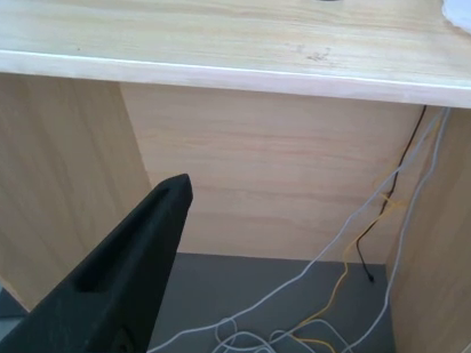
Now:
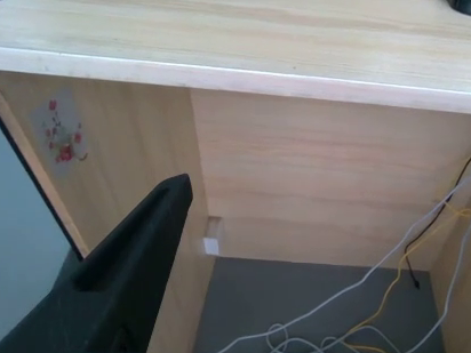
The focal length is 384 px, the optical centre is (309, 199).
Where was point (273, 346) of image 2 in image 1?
[221, 340]
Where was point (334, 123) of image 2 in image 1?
[265, 116]
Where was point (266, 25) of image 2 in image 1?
[74, 7]
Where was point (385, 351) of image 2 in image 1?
[330, 344]
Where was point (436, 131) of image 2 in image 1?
[367, 123]
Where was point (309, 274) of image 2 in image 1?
[262, 269]
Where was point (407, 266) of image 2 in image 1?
[359, 260]
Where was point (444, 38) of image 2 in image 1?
[260, 18]
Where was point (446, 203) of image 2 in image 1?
[385, 196]
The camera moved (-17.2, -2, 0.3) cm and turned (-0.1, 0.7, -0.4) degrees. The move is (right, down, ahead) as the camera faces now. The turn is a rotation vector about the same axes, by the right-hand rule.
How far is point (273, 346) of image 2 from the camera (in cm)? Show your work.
Same point in image 1: (221, 340)
Lens distortion: small
With the camera's turn undone = (221, 340) rotated by (0.1, -0.7, 0.4) degrees = (215, 339)
Parallax in x = 215 - 273 = -58 px
Pixels from centre = 215 - 309 = -94 px
Depth = (focal length · move right - pixels from centre · move ahead) / parallax = (384 · (-17.2) - (-94) · 0.3) / (-58) = (-6604.8 - (-28.2)) / (-58) = -6576.6 / (-58) = 113.4 cm
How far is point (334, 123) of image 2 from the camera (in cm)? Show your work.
Same point in image 1: (265, 116)
Lens distortion: small
With the camera's turn undone = (265, 116) rotated by (0.1, -0.7, 0.4) degrees = (261, 115)
Parallax in x = 261 - 334 = -73 px
Pixels from centre = 261 - 309 = -48 px
Depth = (focal length · move right - pixels from centre · move ahead) / parallax = (384 · (-17.2) - (-48) · 0.3) / (-73) = (-6604.8 - (-14.4)) / (-73) = -6590.4 / (-73) = 90.3 cm
